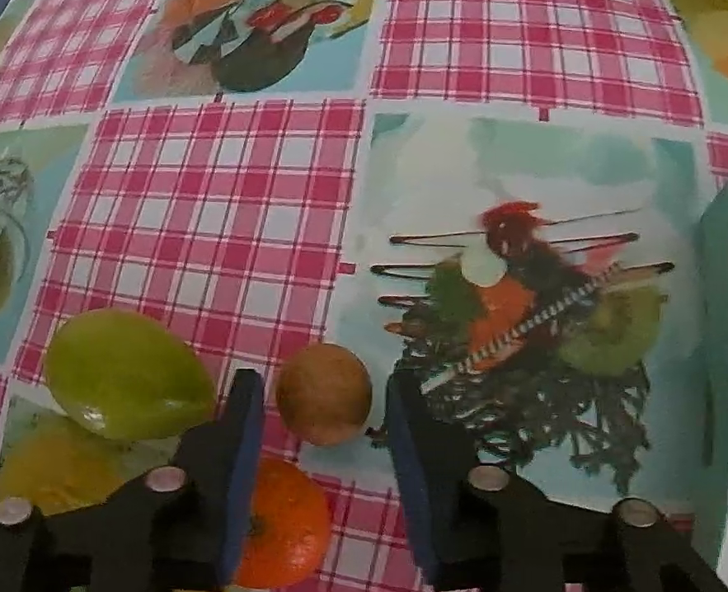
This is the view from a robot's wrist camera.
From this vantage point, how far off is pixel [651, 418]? In this image, the depth of pixel [651, 418] is roughly 12.7 cm.
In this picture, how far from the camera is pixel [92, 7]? Measured from the camera, pixel [92, 7] is 23.1 cm away.
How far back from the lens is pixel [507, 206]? The distance between the lens and pixel [507, 206] is 15.3 cm.
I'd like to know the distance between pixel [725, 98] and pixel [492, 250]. Pixel [725, 98] and pixel [492, 250] are 11.5 cm apart.
